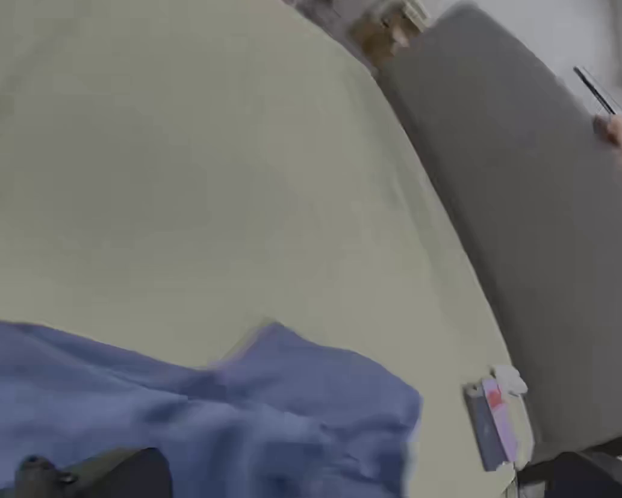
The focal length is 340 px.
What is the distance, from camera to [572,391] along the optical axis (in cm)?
59.2

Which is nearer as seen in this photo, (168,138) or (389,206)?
(168,138)

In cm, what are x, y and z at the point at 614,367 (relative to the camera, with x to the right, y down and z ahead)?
(68.1, 25.3, 53.1)

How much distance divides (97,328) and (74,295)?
2.8 centimetres

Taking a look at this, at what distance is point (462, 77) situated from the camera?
1.061 meters

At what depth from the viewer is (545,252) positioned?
73.0cm

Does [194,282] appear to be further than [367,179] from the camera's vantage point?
No

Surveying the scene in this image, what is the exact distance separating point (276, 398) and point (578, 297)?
0.773 meters

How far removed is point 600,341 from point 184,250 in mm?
849

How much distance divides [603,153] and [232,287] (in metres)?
0.929

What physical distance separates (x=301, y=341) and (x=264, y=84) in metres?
0.477

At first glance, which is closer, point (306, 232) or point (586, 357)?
point (306, 232)

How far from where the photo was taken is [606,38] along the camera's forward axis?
16.398ft

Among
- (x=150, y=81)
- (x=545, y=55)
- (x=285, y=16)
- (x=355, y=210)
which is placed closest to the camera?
(x=150, y=81)

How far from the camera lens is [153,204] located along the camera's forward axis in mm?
286

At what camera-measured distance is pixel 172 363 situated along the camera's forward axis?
221 millimetres

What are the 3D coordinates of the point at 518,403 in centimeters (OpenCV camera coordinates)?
(47.5, 35.2, 63.4)

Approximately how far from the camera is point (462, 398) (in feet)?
1.549

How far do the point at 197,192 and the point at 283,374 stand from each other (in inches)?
7.61

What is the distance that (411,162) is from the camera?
101.0 cm

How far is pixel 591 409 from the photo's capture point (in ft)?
1.781

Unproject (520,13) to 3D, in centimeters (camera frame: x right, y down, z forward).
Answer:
(395.1, -499.5, 504.8)

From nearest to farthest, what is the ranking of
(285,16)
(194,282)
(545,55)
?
1. (194,282)
2. (285,16)
3. (545,55)
